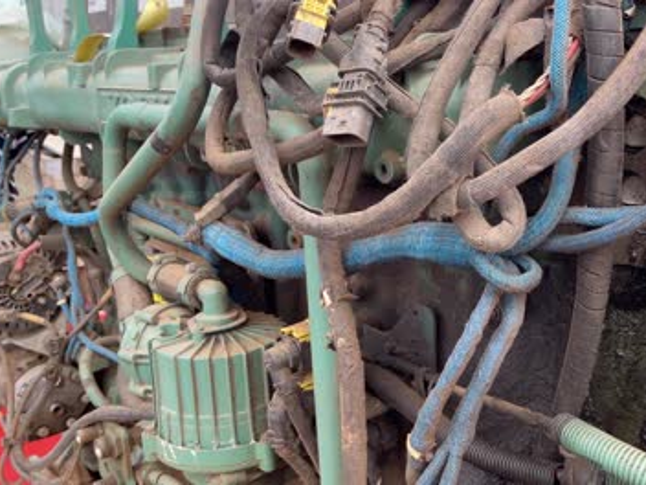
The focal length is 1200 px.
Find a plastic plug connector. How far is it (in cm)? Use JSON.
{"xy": [358, 89], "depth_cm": 91.4}
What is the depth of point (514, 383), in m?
1.15
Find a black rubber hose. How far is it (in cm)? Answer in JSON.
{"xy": [72, 432], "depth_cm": 145.0}
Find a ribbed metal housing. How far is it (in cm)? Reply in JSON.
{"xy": [211, 401], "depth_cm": 120.7}
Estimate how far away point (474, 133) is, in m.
0.87
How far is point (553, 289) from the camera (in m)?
1.11
